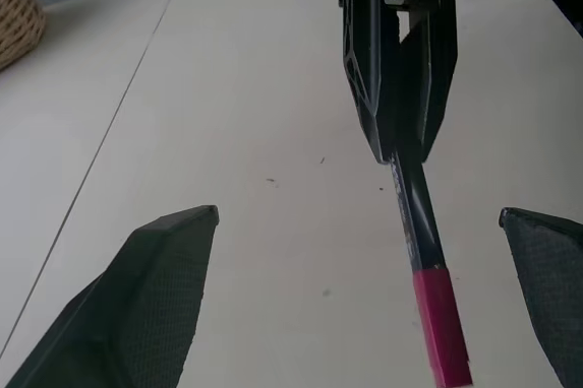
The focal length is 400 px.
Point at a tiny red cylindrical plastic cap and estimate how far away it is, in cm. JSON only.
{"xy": [431, 283], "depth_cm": 11.2}
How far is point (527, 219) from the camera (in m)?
0.090
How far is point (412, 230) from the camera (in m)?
0.119
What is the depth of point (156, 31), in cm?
44.4
